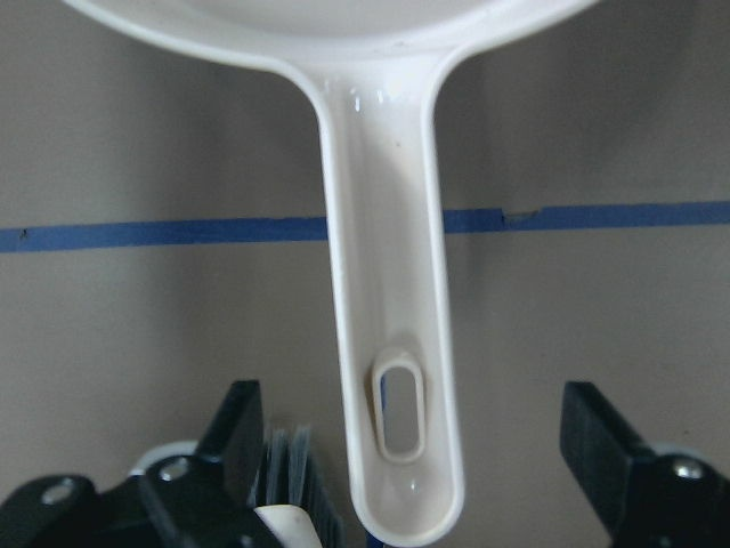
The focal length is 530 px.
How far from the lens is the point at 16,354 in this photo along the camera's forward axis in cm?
21.9

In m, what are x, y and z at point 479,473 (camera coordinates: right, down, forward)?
(0.050, 0.092, 0.242)

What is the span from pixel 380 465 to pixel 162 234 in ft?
0.405

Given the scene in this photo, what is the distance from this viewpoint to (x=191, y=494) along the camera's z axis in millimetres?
92

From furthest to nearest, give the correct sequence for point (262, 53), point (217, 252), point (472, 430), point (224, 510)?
point (472, 430)
point (217, 252)
point (262, 53)
point (224, 510)

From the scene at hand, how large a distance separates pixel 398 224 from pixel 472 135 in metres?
0.063

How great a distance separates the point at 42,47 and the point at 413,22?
137 mm

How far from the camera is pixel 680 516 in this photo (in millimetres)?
95

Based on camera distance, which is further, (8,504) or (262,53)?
(262,53)

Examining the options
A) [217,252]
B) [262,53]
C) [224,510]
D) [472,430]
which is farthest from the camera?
[472,430]

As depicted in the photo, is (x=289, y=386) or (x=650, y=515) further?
(x=289, y=386)

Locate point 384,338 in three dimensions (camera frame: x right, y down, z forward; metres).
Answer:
(0.005, 0.022, 0.175)

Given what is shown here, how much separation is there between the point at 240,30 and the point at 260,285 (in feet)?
0.318

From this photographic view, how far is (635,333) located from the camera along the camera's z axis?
0.232m

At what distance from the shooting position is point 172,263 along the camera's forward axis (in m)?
0.214

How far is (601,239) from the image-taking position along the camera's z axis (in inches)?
8.74

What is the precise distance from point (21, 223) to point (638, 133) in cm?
24.9

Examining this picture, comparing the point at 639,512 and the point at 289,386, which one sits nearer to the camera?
the point at 639,512

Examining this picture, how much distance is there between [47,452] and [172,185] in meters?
0.131

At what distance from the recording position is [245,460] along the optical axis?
0.413ft

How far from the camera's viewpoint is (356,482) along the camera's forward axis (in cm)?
15.8

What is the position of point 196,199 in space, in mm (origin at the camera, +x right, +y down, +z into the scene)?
(-69, -29, 209)

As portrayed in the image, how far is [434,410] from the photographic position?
174mm
